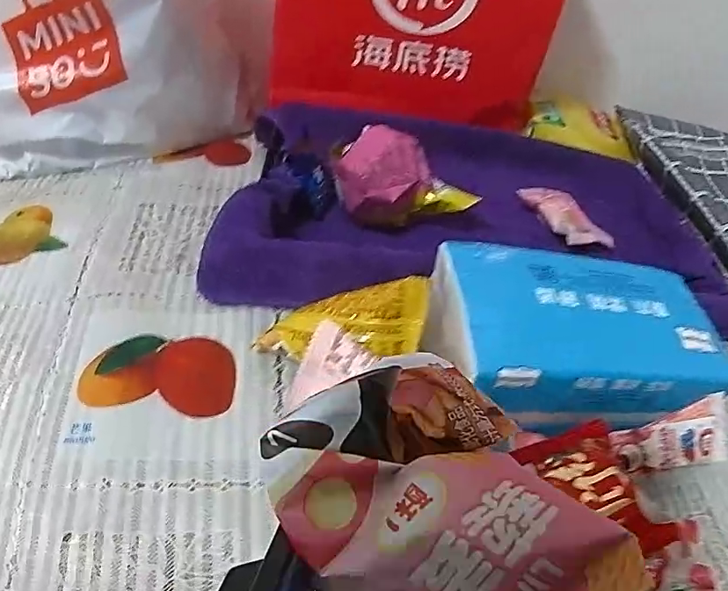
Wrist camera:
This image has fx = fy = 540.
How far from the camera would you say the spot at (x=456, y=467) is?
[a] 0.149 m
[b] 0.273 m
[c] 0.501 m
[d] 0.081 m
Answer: d
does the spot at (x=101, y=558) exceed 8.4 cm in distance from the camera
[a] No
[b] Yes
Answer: b
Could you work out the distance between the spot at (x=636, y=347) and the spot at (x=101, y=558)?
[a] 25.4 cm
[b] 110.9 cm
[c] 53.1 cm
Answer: a
